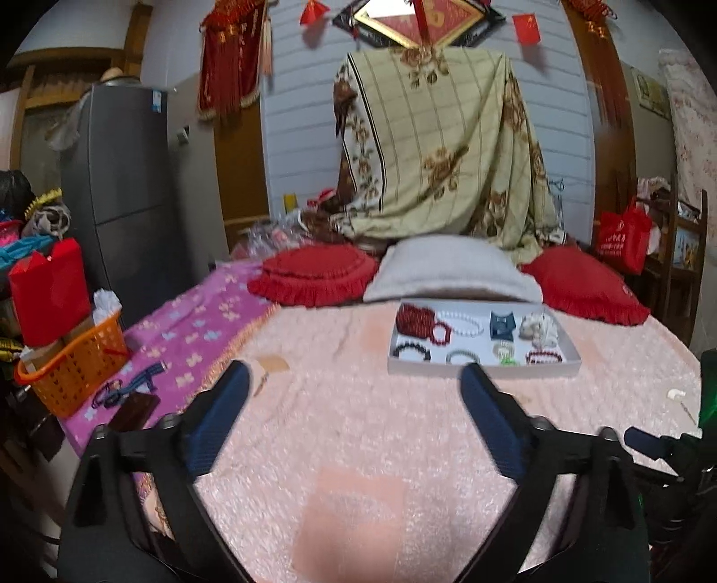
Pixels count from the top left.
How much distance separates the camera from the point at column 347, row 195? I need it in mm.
1166 millimeters
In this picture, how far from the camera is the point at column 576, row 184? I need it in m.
0.983 meters
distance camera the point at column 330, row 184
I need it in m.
1.298 meters
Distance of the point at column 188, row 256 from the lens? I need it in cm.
167.3 centimeters
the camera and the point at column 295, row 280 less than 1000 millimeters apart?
yes
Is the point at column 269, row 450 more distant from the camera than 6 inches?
yes
